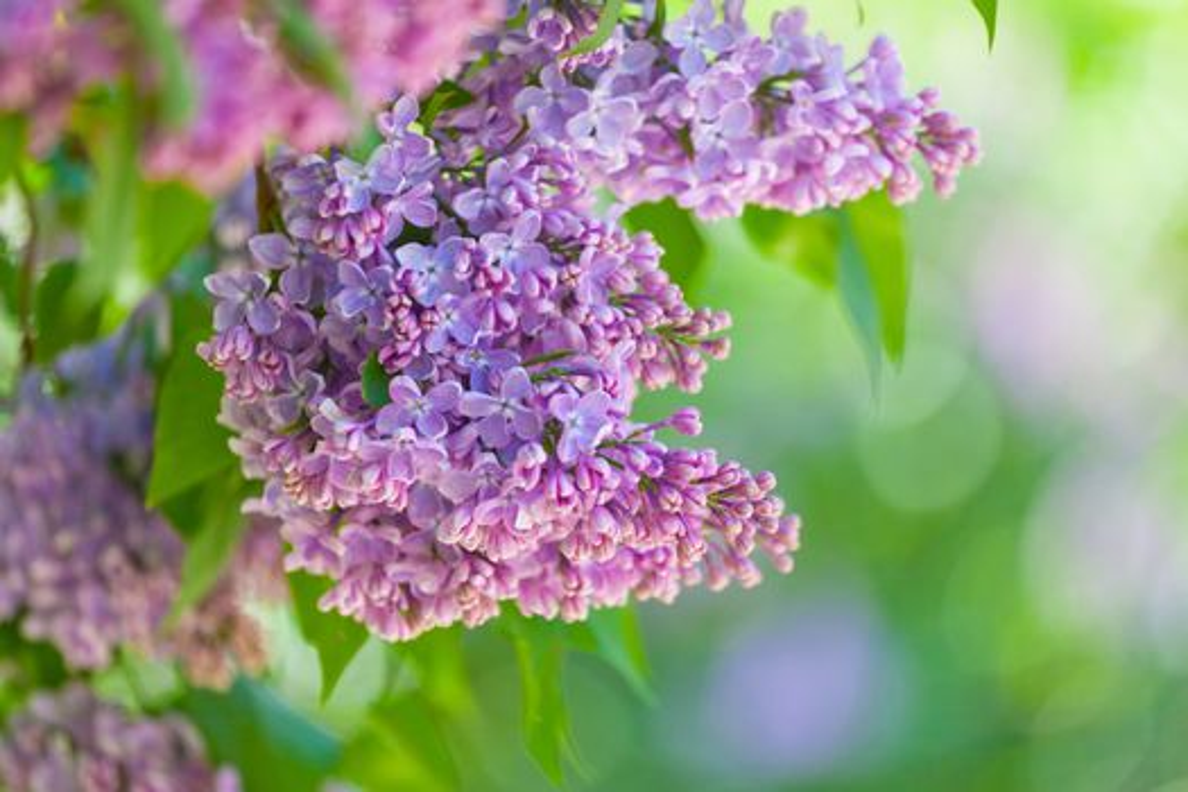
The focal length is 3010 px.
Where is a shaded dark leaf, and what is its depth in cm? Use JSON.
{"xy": [188, 426], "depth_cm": 75.5}
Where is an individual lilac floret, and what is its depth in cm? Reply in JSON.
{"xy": [503, 410], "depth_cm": 66.6}
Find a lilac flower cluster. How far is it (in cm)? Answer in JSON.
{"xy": [476, 392], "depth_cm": 66.8}
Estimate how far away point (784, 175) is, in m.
0.743
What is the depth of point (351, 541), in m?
0.713
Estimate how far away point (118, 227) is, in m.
0.529
